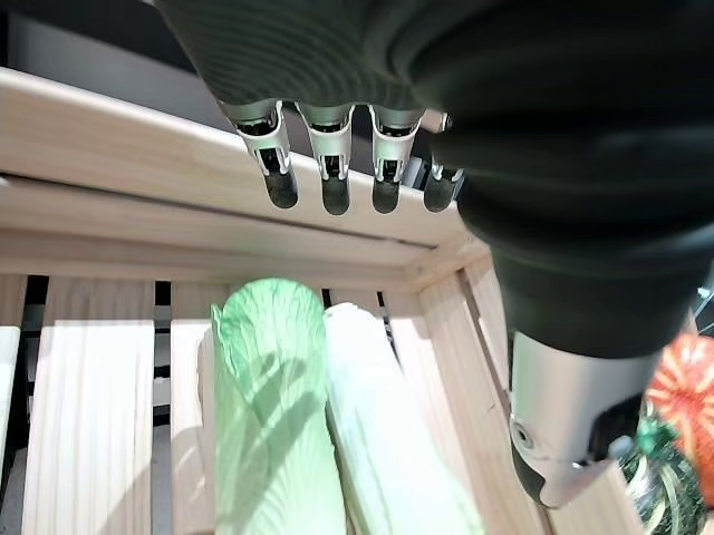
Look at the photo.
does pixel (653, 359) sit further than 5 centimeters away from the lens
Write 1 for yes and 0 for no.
1

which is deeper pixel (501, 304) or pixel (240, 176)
pixel (501, 304)

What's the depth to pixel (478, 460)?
about 39.3 centimeters

